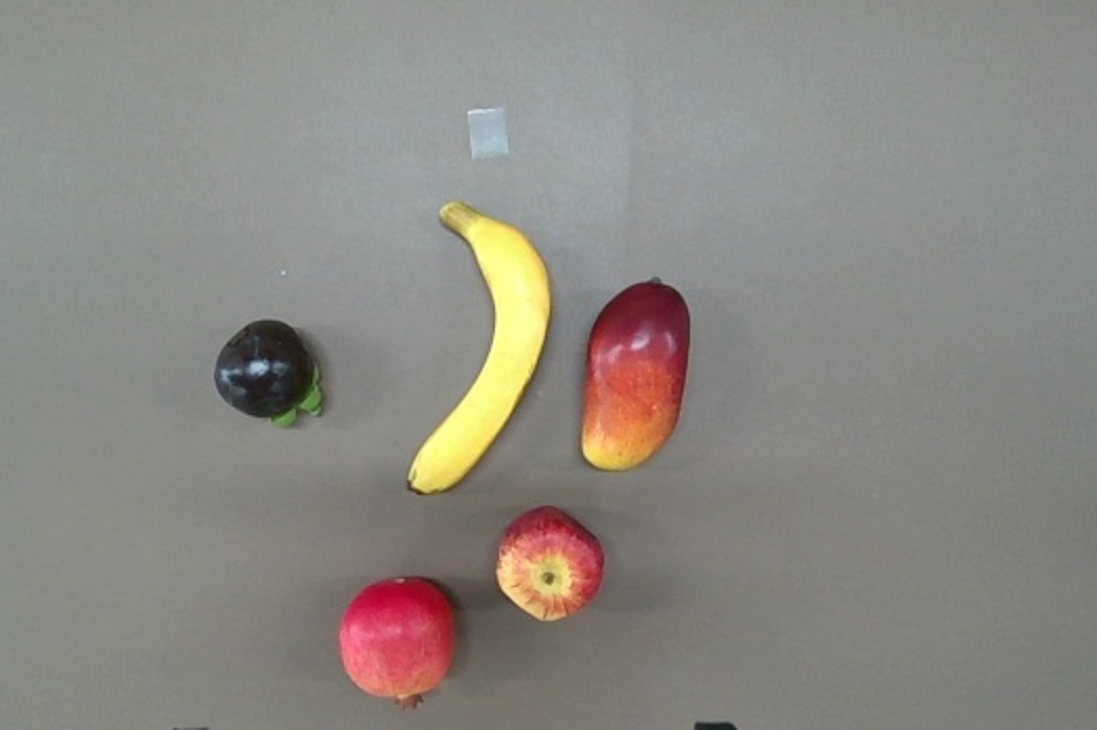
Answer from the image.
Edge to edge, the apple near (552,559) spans 6.9 centimeters.
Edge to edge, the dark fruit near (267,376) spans 6.3 centimeters.
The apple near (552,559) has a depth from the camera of 51.0 centimeters.
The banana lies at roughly 51.1 centimeters from the camera.
